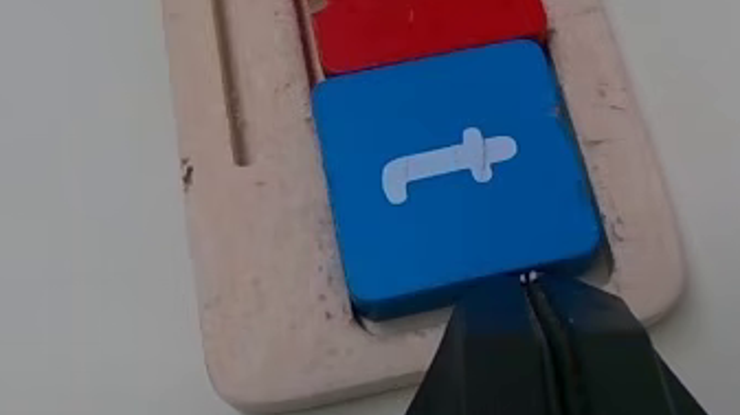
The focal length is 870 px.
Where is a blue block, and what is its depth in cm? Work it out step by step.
Position in the image: (453, 163)
Opposite edges: (332, 204), (576, 149)
Size in the image = sqrt((576 - 332)^2 + (204 - 149)^2) = 250 px
Real size: about 3.2 cm
Depth = focal length * real size / size in the image = 870 * 3.2 / 250 = 11.1 cm
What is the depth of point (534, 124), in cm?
11.4
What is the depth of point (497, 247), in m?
0.107
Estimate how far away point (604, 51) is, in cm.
12.6
